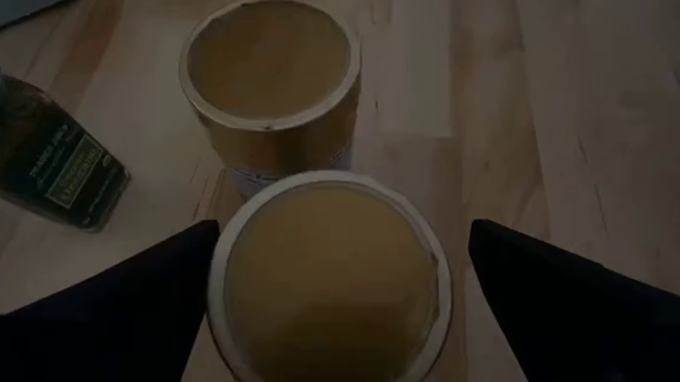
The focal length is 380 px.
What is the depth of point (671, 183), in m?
0.213
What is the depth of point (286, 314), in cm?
8.8
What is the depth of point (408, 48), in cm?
26.4
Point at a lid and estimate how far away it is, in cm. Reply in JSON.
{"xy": [331, 275], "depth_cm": 9.1}
